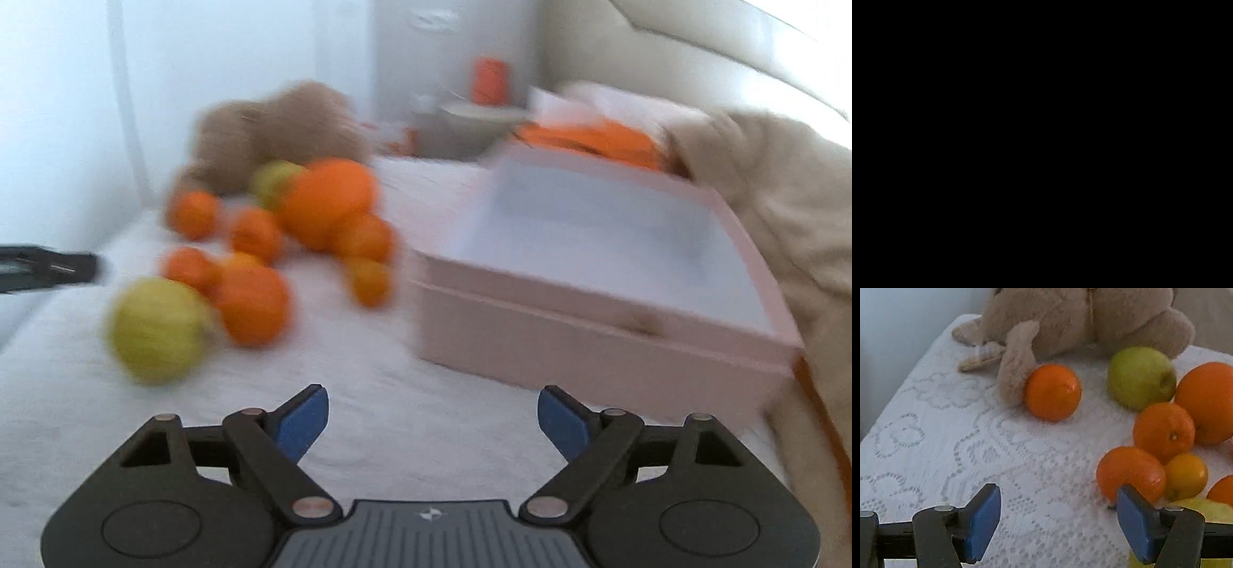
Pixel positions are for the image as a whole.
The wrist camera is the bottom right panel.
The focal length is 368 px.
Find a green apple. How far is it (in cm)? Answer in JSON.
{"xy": [1140, 377], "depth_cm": 30.4}
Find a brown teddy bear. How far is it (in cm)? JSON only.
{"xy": [1086, 311], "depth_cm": 34.0}
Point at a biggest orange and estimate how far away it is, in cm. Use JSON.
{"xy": [1213, 396], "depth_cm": 27.5}
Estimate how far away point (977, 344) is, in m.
0.382
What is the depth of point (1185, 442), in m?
0.259
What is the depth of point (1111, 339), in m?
0.368
